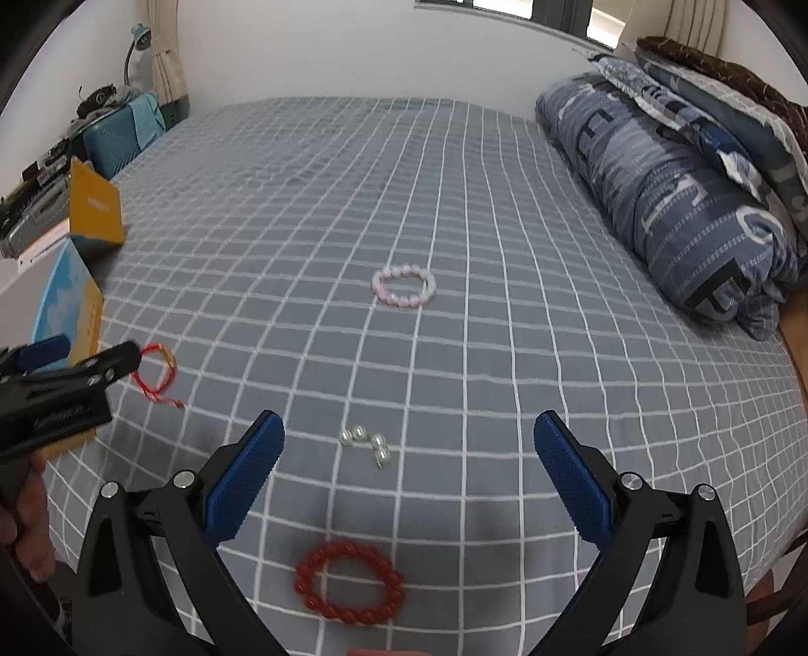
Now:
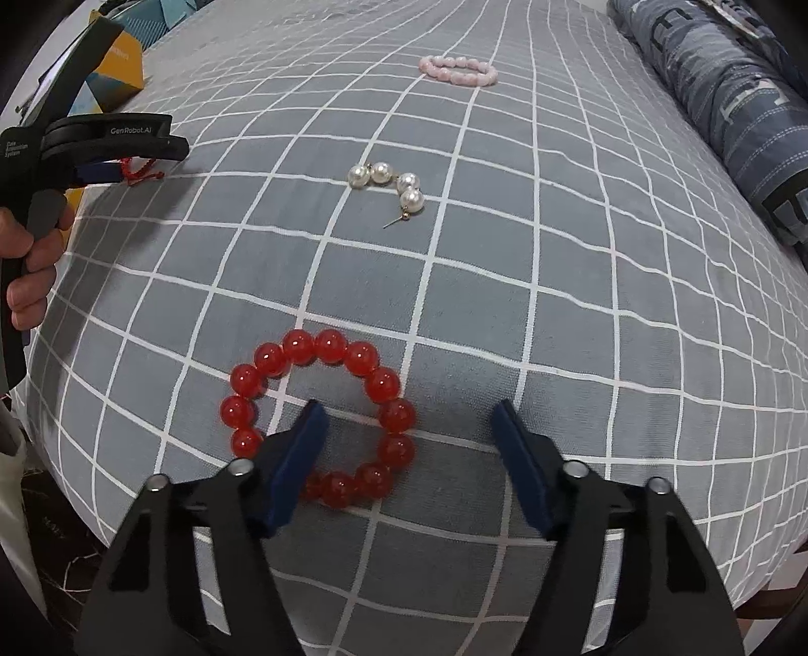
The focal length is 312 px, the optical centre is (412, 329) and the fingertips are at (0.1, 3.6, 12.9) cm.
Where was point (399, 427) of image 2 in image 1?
[396, 584]
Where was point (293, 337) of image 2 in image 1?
[326, 546]
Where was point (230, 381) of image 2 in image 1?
[295, 571]
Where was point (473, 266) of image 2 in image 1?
[426, 495]
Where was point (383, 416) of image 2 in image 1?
[385, 580]
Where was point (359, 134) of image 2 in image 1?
[337, 391]
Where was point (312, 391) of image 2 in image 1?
[342, 572]
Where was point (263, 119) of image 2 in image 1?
[258, 364]
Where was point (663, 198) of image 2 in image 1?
[571, 378]
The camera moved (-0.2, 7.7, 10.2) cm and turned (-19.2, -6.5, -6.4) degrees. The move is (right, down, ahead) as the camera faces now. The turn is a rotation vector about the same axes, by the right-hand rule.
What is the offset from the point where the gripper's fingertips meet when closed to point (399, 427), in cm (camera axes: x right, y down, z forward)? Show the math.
Match in image 1: (396, 584)
Lens distortion: too large to triangulate
Depth by eye ≈ 10.8 cm
Right of the camera = (x - centre x) × depth / focal length = (399 - 412) × 10.8 / 312 = -0.5 cm
Down from the camera = (y - centre y) × depth / focal length = (427 - 329) × 10.8 / 312 = 3.4 cm
Offset = (right, down, depth) - fingertips = (-0.5, 3.4, 10.8) - (0.1, 3.6, 12.9) = (-0.6, -0.2, -2.1) cm
Between the fingers? yes
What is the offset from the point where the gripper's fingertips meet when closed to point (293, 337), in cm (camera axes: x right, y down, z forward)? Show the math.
Match in image 1: (326, 546)
Lens distortion: too large to triangulate
Depth by eye ≈ 11.8 cm
Right of the camera ≈ -4.7 cm
Down from the camera ≈ 0.3 cm
Offset = (right, down, depth) - fingertips = (-4.7, 0.3, 11.8) - (0.1, 3.6, 12.9) = (-4.8, -3.3, -1.1) cm
Between the fingers? no
